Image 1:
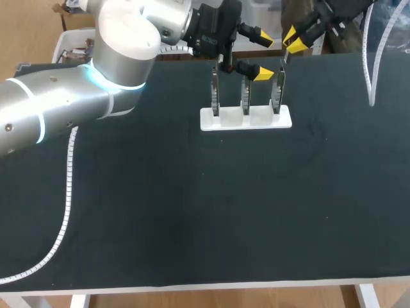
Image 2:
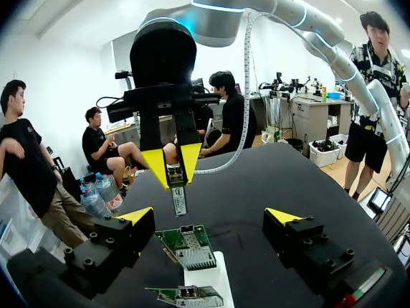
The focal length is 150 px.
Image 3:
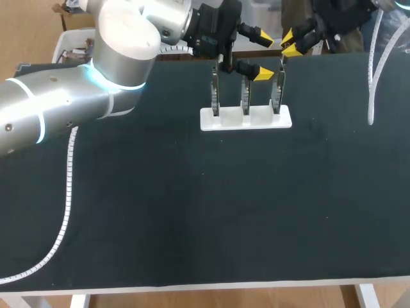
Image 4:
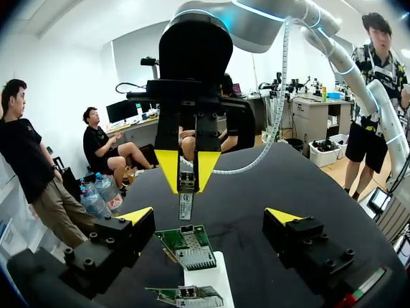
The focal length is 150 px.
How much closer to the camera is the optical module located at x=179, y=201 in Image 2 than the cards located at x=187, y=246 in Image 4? 0.03 meters
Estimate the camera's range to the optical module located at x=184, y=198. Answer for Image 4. Roughly 0.14 meters
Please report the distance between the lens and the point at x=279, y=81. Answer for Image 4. Roughly 1.89 meters
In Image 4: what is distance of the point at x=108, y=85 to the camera Roughly 2.34 meters
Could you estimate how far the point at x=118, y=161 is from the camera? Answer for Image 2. Roughly 1.52 meters
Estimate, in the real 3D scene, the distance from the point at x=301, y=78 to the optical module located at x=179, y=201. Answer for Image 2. Roughly 3.32 meters
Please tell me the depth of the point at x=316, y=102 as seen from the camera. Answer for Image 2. Roughly 1.38 meters
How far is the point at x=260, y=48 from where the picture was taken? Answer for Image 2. Roughly 2.23 meters
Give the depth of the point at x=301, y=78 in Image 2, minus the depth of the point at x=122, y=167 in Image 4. 0.78 meters
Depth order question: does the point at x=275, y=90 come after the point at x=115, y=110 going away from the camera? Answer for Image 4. No
